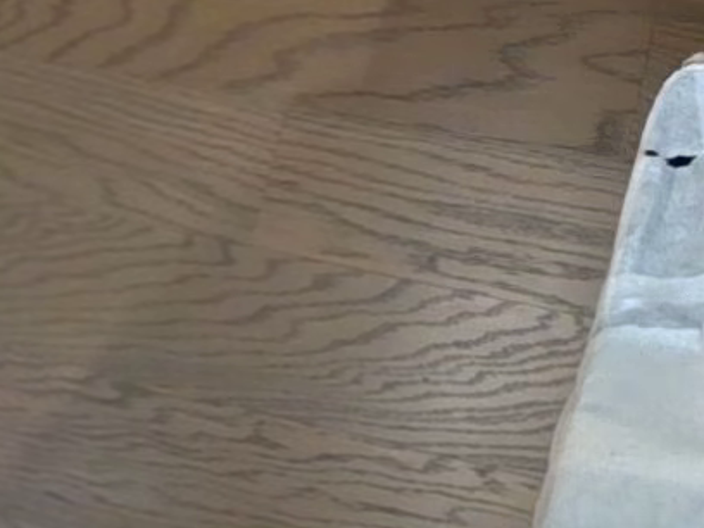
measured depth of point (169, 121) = 1.066 m
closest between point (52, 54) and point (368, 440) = point (368, 440)
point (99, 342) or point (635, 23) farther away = point (99, 342)
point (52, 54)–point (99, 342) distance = 0.280 m
